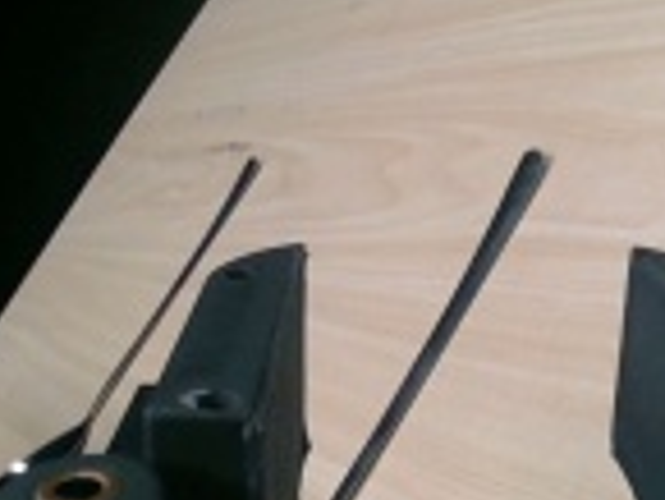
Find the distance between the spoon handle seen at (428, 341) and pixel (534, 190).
About 5.3 centimeters
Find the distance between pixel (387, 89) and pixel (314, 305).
About 10.0 centimeters
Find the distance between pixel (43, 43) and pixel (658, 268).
About 118.6 centimeters
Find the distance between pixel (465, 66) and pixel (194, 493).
About 29.8 centimeters
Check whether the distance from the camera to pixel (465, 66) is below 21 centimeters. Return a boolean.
False
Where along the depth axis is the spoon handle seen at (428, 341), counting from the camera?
About 28.0 centimeters
